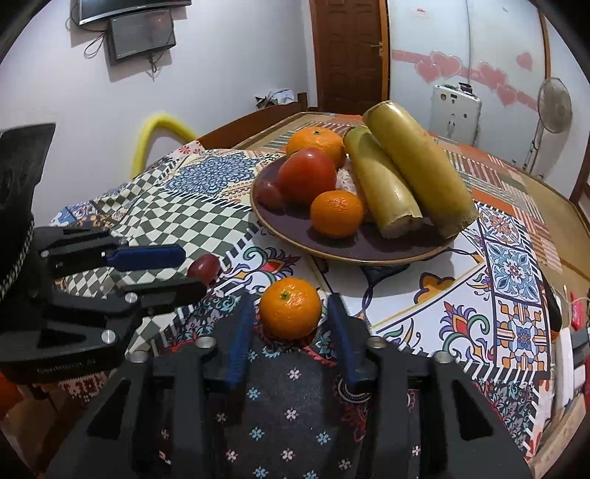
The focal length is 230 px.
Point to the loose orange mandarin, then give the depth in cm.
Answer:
(290, 308), 10.7 cm

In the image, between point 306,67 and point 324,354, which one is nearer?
point 324,354

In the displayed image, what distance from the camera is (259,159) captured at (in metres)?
0.312

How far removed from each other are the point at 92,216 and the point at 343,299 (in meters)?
0.350

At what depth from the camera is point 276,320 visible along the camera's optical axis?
0.107 m

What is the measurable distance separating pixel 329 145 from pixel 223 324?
0.181m

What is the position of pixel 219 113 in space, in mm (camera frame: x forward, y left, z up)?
(1411, 502, 957)

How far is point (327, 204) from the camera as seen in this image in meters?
0.146

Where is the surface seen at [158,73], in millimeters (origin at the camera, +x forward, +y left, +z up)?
(868, 747, 983)

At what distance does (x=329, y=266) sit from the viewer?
0.158m

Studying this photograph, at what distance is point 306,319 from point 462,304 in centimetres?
11.4

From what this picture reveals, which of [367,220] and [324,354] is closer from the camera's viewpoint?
[324,354]

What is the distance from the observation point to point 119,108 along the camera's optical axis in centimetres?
78.3

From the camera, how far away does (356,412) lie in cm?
8.7

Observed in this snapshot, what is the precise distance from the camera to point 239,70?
1380 mm

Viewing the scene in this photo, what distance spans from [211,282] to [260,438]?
110 millimetres

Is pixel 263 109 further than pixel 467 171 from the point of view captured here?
Yes

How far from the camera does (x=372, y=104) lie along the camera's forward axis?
210.1 centimetres
